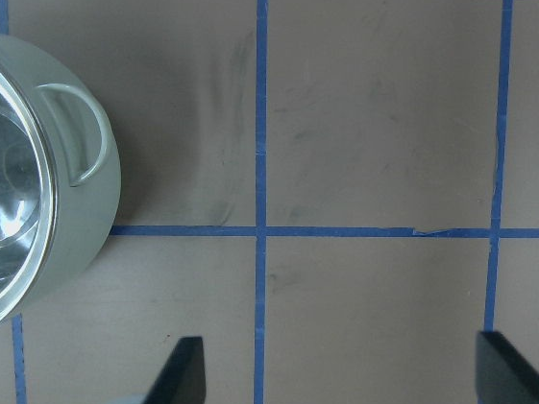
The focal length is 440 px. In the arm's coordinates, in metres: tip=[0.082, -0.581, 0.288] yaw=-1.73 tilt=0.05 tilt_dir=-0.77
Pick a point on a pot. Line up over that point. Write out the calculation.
Pot: at (56, 157)
Going straight down, the gripper lands at: (307, 223)
Error right in the image ≈ -0.172 m
Error up in the image ≈ 0.069 m
Image right, in the arm's axes = (cos(yaw), sin(yaw)) = (cos(-1.73), sin(-1.73)) = (-0.159, -0.987)
Image up, in the arm's axes = (-sin(yaw), cos(yaw)) = (0.987, -0.159)
Move = error right * image right + error up * image up = -0.172 * (-0.159, -0.987) + 0.069 * (0.987, -0.159) = (0.095, 0.159) m
Goal = tip + move = (0.082, -0.581) + (0.095, 0.159) = (0.177, -0.422) m
Distance to move = sqrt(0.095^2 + 0.159^2) = 0.185 m
Lined up before moving (within 0.02 m)? 0.185 >= 0.02, so no
